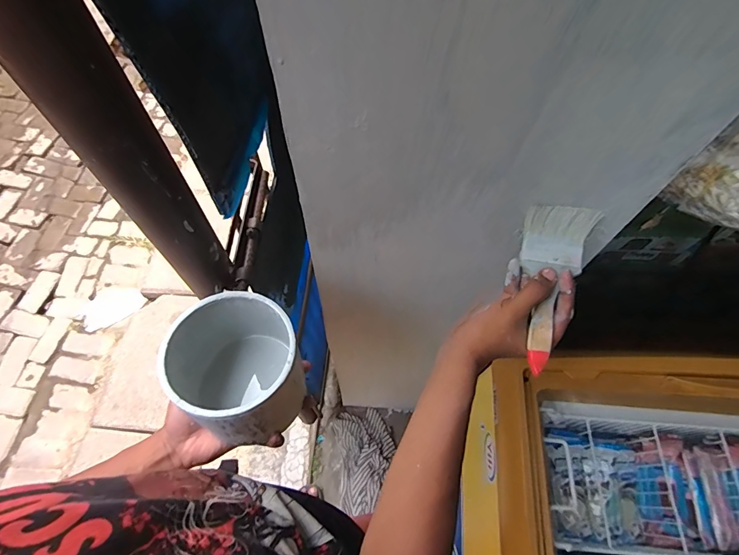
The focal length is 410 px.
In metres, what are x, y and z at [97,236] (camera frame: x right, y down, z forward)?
(-1.371, -0.206, 2.049)

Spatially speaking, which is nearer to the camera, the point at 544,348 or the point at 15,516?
the point at 15,516

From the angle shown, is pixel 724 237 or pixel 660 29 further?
pixel 724 237

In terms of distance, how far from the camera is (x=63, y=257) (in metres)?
2.001

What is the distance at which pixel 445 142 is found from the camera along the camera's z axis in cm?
34.6

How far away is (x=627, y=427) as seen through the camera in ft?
2.501

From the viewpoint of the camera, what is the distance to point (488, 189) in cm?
39.1

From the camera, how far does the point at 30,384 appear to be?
5.668 feet

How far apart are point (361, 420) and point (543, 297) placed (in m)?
1.089

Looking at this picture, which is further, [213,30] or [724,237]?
[724,237]

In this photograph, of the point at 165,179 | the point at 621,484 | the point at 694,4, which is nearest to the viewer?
the point at 694,4

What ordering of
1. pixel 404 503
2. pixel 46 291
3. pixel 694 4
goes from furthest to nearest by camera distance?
1. pixel 46 291
2. pixel 404 503
3. pixel 694 4

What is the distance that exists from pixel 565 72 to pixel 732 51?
0.094 meters

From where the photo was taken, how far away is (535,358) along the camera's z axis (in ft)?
1.309

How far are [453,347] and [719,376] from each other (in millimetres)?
470

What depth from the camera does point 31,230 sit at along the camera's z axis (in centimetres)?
207.5

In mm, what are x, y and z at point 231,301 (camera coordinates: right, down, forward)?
(-146, 26, 430)

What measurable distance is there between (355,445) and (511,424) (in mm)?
829

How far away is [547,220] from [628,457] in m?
0.609

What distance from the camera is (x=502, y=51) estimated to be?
0.896 feet

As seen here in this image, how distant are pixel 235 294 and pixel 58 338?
188.8cm

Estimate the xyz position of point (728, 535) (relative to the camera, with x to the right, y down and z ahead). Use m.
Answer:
(0.592, 0.425, 0.672)

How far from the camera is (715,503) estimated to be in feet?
2.276
